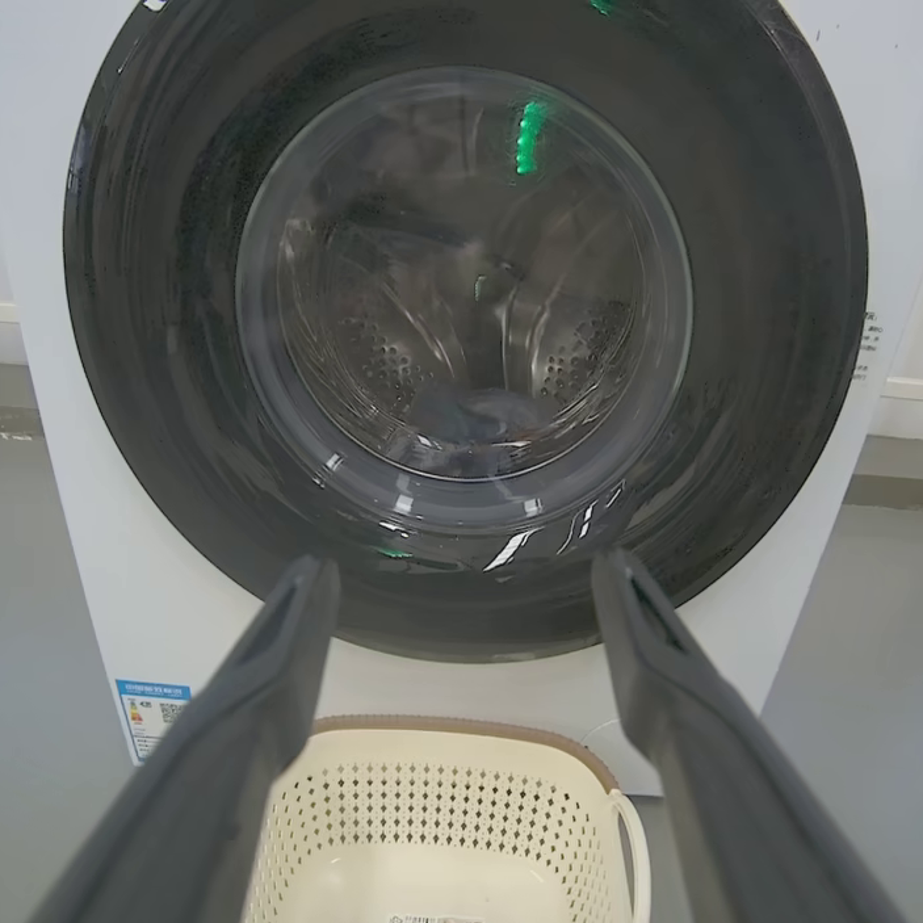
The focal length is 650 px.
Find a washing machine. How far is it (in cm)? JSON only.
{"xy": [465, 257], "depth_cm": 40.5}
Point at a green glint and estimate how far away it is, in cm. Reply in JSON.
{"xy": [535, 109], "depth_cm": 34.7}
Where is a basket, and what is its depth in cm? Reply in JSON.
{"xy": [441, 835], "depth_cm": 55.6}
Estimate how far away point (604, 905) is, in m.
0.447
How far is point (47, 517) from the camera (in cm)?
91.2
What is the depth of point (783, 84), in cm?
30.4
